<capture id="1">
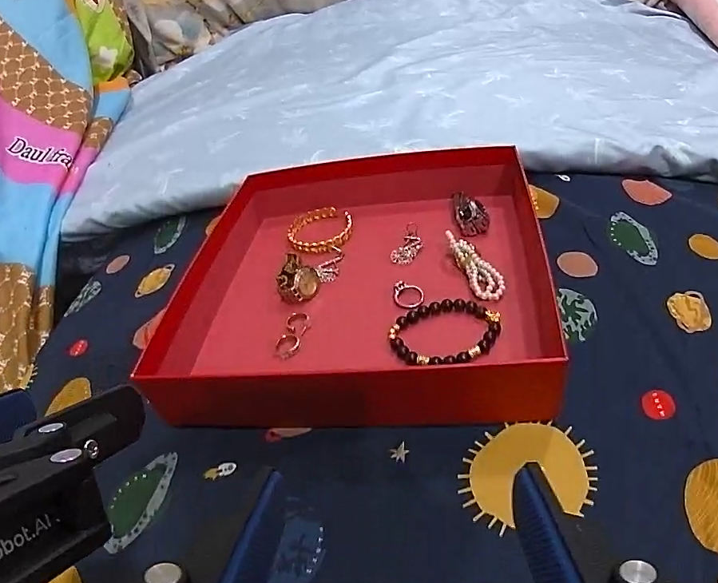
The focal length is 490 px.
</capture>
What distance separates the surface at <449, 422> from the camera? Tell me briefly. Roughly 25.6 centimetres.
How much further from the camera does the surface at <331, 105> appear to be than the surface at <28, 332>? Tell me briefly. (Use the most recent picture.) About 14.6 centimetres.
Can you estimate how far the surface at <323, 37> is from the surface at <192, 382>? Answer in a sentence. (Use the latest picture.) I'd say 88.4 centimetres.
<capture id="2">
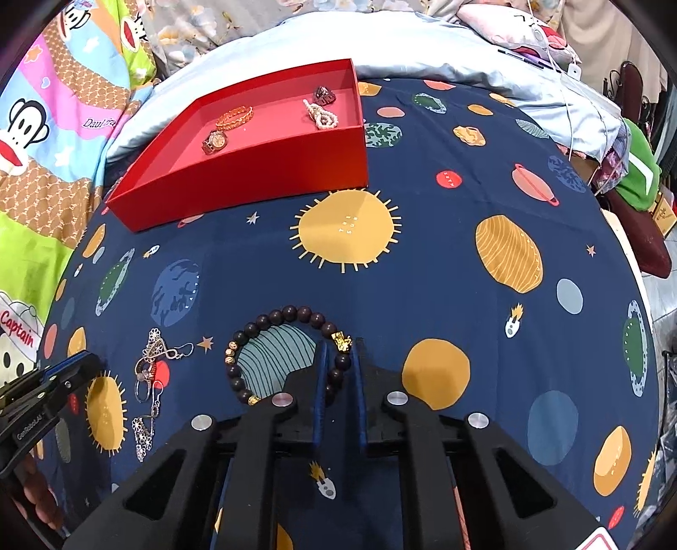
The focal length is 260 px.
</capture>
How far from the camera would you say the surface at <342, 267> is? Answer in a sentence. Its depth is about 15.2 centimetres.
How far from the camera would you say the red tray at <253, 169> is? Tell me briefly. Roughly 15.9 centimetres from the viewpoint.
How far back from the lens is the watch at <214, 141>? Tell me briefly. Roughly 24.4 centimetres.
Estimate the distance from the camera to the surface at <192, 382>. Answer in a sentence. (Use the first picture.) The surface at <192, 382> sits about 26.0 centimetres away.
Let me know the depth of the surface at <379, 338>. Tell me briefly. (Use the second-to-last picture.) 32.1 centimetres.
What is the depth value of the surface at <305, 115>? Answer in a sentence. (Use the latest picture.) That's 26.2 centimetres.
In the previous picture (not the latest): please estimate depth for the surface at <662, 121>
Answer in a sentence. I'd estimate 43.8 centimetres.
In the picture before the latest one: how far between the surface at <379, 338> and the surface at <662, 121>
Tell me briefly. Roughly 39.5 centimetres.
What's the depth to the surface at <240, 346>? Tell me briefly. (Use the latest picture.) Estimated at 13.9 centimetres.
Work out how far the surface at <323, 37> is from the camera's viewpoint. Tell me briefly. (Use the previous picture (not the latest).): Maybe 93.0 centimetres.
